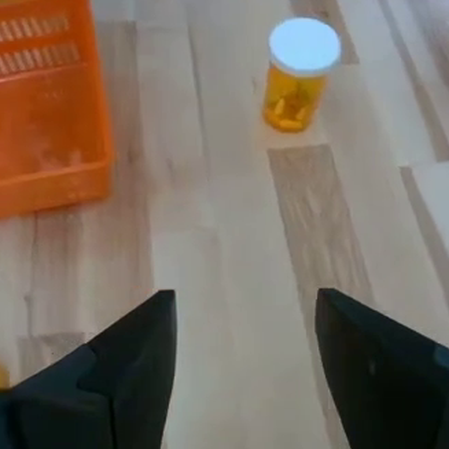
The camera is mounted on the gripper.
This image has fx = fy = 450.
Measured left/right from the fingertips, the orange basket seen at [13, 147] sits 15 centimetres left.
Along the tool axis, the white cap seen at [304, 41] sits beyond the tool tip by 20 centimetres.
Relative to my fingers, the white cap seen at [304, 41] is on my right.
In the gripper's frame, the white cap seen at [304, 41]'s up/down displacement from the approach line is 7 centimetres up.
